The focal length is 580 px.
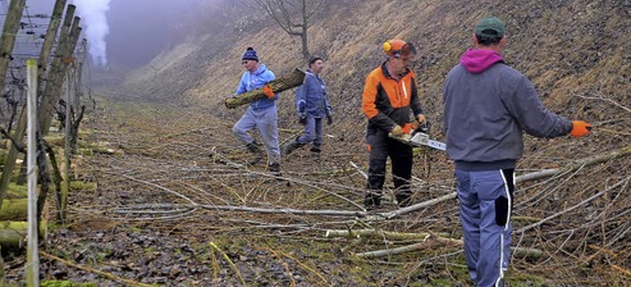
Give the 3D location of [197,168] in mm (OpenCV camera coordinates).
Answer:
(-1480, 312, 7338)

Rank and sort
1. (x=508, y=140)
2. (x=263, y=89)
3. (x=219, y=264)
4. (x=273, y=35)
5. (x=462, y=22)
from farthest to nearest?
(x=273, y=35) > (x=462, y=22) > (x=263, y=89) > (x=219, y=264) > (x=508, y=140)

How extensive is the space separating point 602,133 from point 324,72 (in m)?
12.6

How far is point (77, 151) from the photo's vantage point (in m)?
8.67

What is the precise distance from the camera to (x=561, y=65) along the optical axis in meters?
9.67

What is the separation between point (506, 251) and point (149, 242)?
2.96 metres

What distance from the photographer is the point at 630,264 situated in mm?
4442

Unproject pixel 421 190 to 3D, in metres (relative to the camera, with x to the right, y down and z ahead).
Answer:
(1.06, 0.46, 5.72)

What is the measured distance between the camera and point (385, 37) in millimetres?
17790

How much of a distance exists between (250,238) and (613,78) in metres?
6.04

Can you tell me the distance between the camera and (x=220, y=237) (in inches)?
209

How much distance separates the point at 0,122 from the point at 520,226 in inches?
586

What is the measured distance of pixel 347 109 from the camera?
559 inches

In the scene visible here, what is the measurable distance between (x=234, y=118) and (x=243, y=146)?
958cm

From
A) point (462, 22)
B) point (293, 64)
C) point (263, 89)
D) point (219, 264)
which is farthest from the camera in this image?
point (293, 64)

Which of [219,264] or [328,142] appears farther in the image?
[328,142]

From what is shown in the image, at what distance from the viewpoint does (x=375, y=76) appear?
574cm

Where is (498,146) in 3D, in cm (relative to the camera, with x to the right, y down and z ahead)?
(118, 2, 367)

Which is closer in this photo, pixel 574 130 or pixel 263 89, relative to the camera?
pixel 574 130

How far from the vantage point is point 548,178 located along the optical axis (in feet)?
16.4

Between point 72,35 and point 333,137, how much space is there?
6466 millimetres

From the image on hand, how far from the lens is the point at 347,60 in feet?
60.3

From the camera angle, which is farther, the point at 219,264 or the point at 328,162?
the point at 328,162
